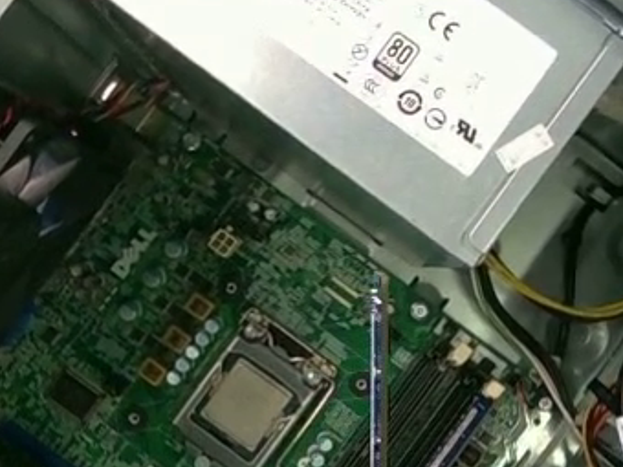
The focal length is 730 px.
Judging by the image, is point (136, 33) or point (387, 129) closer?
point (387, 129)

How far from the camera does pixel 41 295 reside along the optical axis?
1.114 feet

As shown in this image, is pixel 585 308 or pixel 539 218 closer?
pixel 585 308

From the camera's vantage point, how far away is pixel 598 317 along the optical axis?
0.998 ft

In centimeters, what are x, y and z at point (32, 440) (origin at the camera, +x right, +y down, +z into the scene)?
(-12.7, 9.4, 33.2)

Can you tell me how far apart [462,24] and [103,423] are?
0.24 m

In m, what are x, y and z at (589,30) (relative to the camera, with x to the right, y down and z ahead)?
(0.076, -0.055, 0.196)

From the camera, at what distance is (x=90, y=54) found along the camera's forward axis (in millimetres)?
262

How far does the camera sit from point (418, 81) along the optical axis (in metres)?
0.20

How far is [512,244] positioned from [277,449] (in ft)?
0.48

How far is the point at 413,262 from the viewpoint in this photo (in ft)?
1.11

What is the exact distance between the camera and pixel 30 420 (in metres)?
0.34

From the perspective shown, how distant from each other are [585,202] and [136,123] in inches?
8.30

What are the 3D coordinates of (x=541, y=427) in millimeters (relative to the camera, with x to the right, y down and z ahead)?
(107, 90, 333)

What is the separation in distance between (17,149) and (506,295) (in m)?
0.23

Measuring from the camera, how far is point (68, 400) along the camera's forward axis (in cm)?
33.6

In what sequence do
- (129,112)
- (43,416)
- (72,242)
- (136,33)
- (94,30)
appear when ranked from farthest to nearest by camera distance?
(43,416) > (129,112) > (72,242) > (94,30) > (136,33)

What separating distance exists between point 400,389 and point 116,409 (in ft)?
0.43

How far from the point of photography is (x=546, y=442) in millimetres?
334

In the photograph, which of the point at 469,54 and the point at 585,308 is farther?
the point at 585,308

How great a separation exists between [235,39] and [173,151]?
0.488ft

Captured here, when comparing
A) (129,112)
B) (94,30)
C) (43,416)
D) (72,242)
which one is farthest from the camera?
(43,416)

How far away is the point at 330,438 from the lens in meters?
0.33
